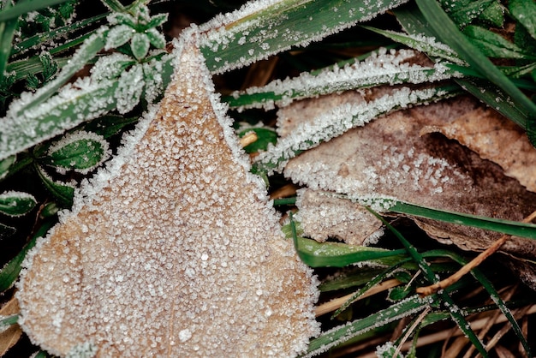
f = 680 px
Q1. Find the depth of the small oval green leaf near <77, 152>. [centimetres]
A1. 11.5

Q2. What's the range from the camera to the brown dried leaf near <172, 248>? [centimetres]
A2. 11.3

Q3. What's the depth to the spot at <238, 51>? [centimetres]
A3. 11.7

